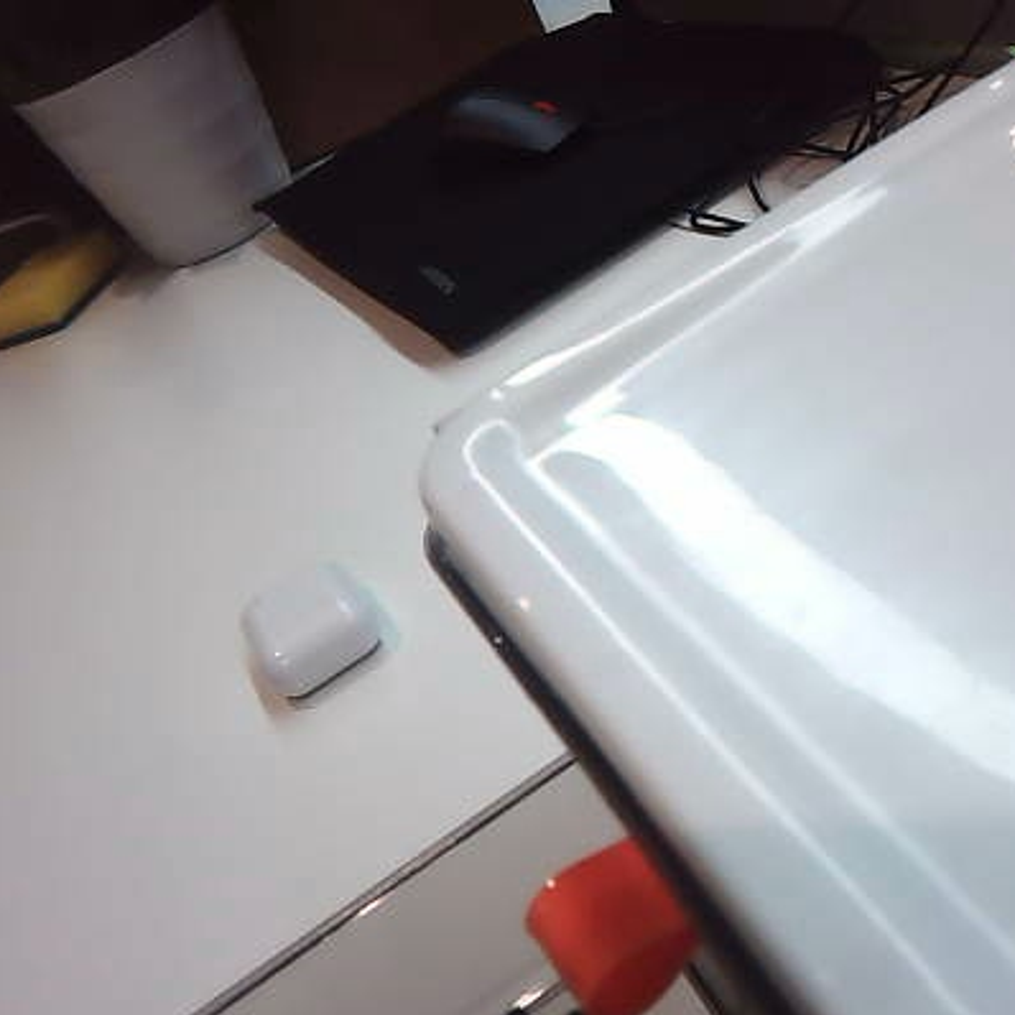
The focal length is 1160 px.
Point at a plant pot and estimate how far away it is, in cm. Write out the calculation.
Position in the image: (164, 133)
Edge pixels: (93, 191), (264, 104)
Apparent size = √((264 - 93)² + (191 - 104)²) = 192 px
Real size ≈ 13.5 cm
Depth = focal length · real size / apparent size = 1160 · 13.5 / 192 = 81.6 cm
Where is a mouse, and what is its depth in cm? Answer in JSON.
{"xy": [485, 116], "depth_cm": 66.9}
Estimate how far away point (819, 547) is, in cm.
11.3
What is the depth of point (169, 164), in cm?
80.5
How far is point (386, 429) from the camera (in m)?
0.536
